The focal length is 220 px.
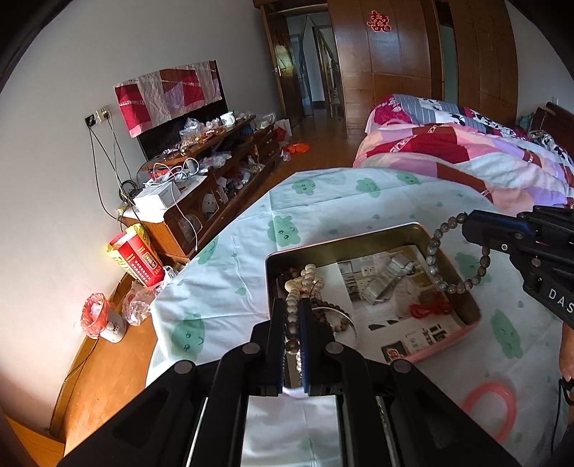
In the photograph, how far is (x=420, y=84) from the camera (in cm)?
183.6

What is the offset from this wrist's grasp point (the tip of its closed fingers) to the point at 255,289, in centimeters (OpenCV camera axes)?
(-4.2, 1.8, 13.9)

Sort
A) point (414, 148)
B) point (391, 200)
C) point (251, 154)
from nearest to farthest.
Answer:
point (391, 200), point (414, 148), point (251, 154)

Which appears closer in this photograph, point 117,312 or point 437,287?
point 437,287

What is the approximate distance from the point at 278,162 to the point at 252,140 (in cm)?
53.2

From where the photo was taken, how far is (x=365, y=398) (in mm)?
50

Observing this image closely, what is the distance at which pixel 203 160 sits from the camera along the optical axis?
1.245 metres

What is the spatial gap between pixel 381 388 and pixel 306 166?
6.699 ft

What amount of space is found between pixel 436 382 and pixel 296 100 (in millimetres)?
3857

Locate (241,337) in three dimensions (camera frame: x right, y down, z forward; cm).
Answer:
(-5.2, 9.8, 22.2)

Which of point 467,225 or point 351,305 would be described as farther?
point 351,305

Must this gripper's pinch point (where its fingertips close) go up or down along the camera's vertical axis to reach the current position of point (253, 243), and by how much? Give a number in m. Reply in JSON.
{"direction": "up", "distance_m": 0.040}

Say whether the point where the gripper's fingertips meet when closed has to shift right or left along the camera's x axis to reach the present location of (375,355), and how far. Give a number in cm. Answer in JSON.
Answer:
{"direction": "right", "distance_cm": 8.5}

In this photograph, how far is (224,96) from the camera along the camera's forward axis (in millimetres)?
1644

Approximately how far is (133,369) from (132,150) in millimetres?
1242

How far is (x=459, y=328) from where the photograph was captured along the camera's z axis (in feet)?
0.571

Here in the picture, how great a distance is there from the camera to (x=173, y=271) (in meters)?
1.134

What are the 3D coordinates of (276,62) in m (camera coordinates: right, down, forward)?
(-0.170, -2.531, 2.239)

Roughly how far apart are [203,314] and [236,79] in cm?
235.2

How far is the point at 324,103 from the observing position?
162.51 inches

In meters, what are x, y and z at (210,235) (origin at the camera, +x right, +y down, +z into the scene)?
(-0.468, -0.072, 1.253)

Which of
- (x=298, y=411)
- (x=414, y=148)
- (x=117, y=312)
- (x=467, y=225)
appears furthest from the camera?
(x=117, y=312)

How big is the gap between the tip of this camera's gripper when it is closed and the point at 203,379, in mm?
74

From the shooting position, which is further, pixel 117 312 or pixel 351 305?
pixel 117 312

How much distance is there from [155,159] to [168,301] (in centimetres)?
123.1

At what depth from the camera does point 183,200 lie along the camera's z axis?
1.002 metres

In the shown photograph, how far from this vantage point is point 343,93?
2.393 metres
